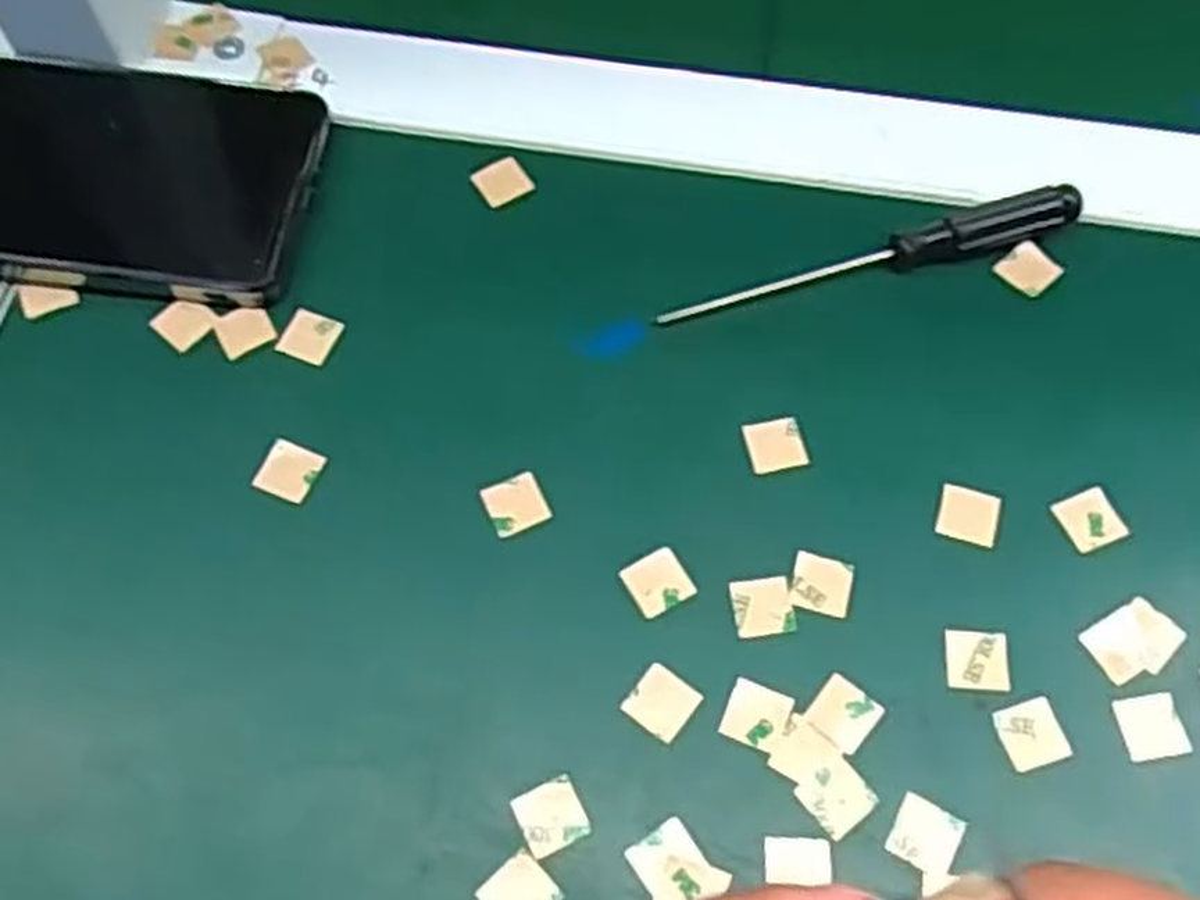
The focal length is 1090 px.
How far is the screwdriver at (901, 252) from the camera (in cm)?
33.0
